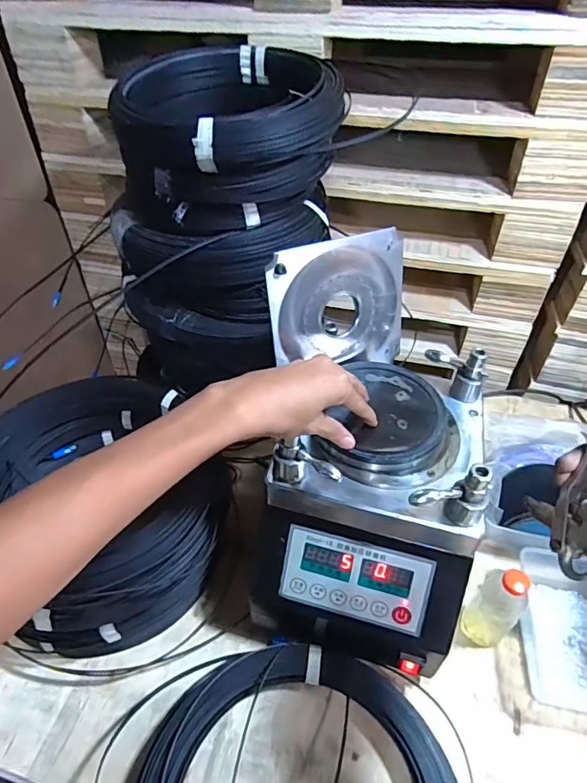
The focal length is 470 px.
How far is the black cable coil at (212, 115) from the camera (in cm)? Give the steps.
Edge pixels: (109, 115), (345, 115)
Real size ≈ 33.0 cm
Apparent size = 345 − 109 = 236 px
Depth = focal length × real size / apparent size = 470 × 33.0 / 236 = 65.7 cm
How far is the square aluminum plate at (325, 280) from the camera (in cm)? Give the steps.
Edge pixels: (340, 238), (340, 363)
Real size ≈ 14.5 cm
Apparent size = 363 − 238 = 125 px
Depth = focal length × real size / apparent size = 470 × 14.5 / 125 = 54.5 cm
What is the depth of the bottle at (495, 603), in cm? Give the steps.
Edge pixels: (521, 570), (472, 643)
Real size ≈ 10.4 cm
Apparent size = √((521 − 472)² + (643 − 570)²) = 88 px
Depth = focal length × real size / apparent size = 470 × 10.4 / 88 = 55.5 cm
